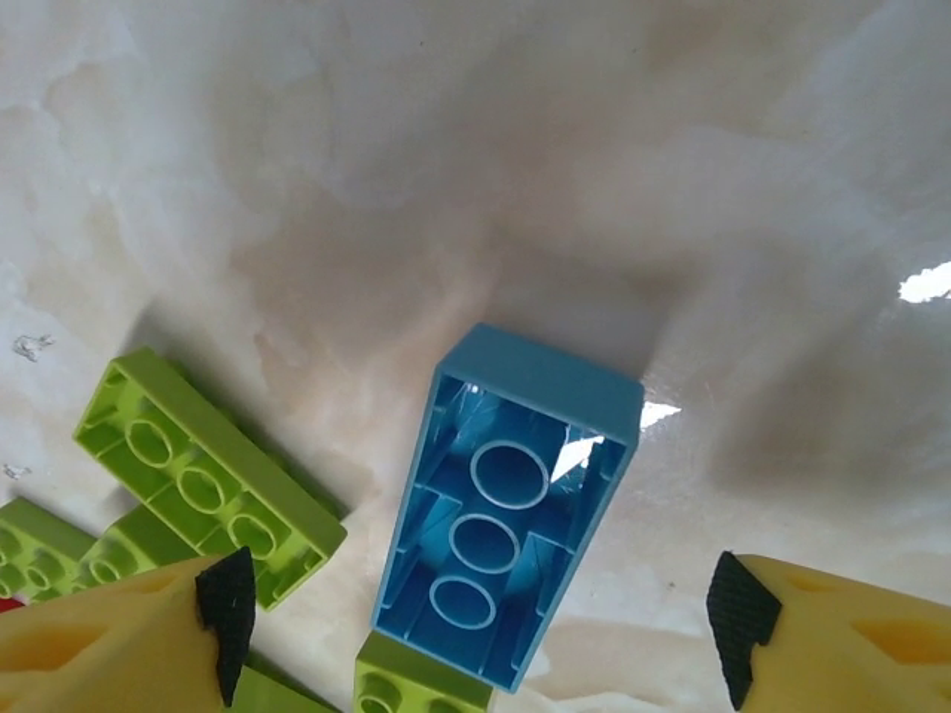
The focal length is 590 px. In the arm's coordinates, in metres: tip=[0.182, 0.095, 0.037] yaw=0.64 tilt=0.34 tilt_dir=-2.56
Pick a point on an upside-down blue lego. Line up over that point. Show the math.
Upside-down blue lego: at (513, 513)
Going straight down, the gripper lands at: (502, 532)
Error right in the picture ≈ 0.000 m
Error up in the picture ≈ 0.002 m
Picture right, in the arm's axes = (cos(yaw), sin(yaw)) = (cos(0.64), sin(0.64)) = (0.802, 0.597)
Picture up, in the arm's axes = (-sin(yaw), cos(yaw)) = (-0.597, 0.802)
Move = error right · picture right + error up · picture up = 0.000 · (0.802, 0.597) + 0.002 · (-0.597, 0.802) = (-0.001, 0.002) m
Goal = tip + move = (0.182, 0.095) + (-0.001, 0.002) = (0.181, 0.097) m
Distance to move = √((-0.001)² + 0.002²) = 0.002 m
Lined up before moving (within 0.02 m)? 0.002 < 0.02, so yes
